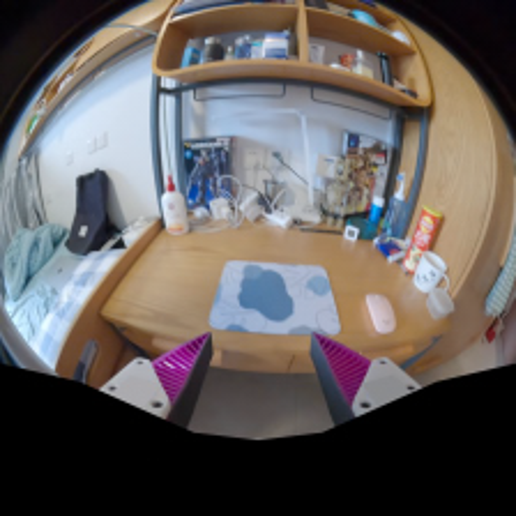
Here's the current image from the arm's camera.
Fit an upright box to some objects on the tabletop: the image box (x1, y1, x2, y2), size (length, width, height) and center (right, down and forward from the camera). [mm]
pink computer mouse: [366, 295, 396, 334]; [102, 63, 23]; [272, 125, 374] mm

